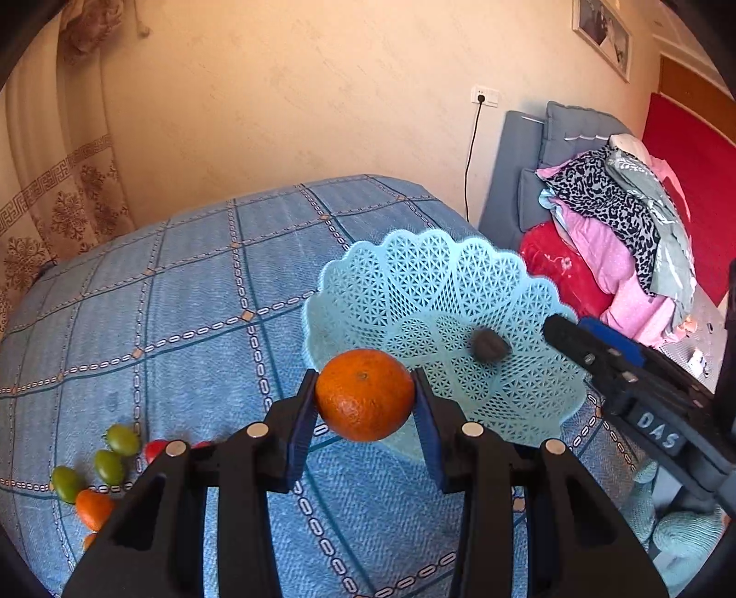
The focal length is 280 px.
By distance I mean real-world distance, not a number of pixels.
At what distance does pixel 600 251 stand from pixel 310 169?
1281 millimetres

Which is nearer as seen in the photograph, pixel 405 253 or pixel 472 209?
pixel 405 253

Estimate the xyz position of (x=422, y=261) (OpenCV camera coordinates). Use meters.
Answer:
(0.055, -0.041, 0.265)

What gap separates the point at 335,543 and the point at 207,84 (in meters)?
1.119

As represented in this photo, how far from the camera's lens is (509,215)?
1316 mm

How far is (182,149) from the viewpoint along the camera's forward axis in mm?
731

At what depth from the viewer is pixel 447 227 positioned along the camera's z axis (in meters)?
0.372

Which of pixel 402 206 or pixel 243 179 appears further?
pixel 243 179

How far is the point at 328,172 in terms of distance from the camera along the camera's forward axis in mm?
1036

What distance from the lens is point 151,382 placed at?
195 mm

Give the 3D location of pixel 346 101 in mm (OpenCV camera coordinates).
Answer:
(-67, -746, 850)

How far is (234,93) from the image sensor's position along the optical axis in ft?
2.230

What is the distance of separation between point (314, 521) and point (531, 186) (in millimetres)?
1481

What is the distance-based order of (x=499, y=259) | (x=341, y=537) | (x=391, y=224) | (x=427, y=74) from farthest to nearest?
(x=427, y=74), (x=391, y=224), (x=499, y=259), (x=341, y=537)

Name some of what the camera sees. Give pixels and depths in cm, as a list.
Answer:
- pale blue lattice basket [414, 275]: 26.7 cm
- blue checked cloth [183, 299]: 26.3 cm

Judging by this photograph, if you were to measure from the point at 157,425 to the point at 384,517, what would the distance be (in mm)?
189

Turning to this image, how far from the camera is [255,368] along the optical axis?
0.718 feet

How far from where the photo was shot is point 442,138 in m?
1.088
